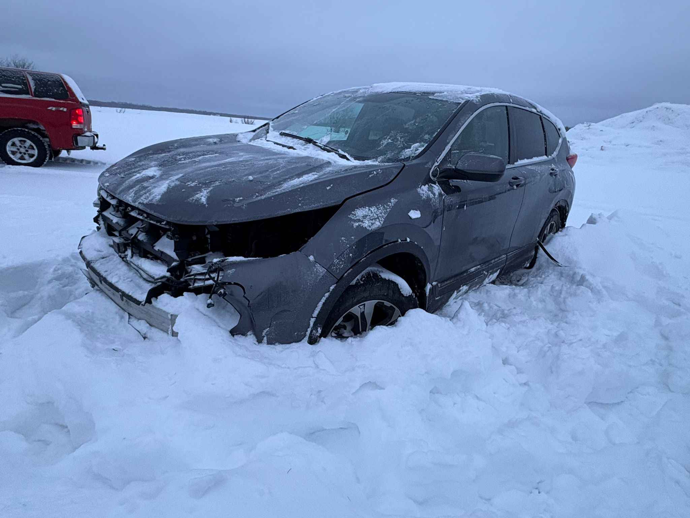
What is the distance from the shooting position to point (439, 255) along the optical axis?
2.85 meters

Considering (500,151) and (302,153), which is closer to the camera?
(302,153)

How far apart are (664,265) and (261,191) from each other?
175 inches

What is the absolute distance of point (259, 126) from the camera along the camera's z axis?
166 inches

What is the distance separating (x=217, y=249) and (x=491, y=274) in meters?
2.28

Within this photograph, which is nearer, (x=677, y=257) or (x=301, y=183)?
(x=301, y=183)

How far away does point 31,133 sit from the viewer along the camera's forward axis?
820cm

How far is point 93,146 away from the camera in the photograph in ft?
29.3

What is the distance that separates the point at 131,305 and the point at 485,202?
92.5 inches

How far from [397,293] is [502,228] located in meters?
1.39

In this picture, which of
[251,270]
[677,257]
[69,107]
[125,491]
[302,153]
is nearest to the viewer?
[125,491]

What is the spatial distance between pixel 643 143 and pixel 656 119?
24.9 ft

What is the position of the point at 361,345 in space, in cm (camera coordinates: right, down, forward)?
(9, 45, 235)

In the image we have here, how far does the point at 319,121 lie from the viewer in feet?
11.5

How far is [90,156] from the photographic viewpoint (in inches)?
415

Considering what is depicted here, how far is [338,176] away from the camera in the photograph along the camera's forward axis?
2363 millimetres

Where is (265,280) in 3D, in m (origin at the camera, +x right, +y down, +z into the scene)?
(-0.36, 0.10, 2.05)

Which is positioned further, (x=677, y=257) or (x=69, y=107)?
(x=69, y=107)

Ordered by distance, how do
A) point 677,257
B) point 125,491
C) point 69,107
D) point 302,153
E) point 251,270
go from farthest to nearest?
point 69,107, point 677,257, point 302,153, point 251,270, point 125,491

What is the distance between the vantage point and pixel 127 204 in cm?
253

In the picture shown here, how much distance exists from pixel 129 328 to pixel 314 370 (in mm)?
1028

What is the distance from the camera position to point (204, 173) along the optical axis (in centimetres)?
246

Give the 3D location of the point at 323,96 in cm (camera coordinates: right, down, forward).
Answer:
(-20, -149, 414)
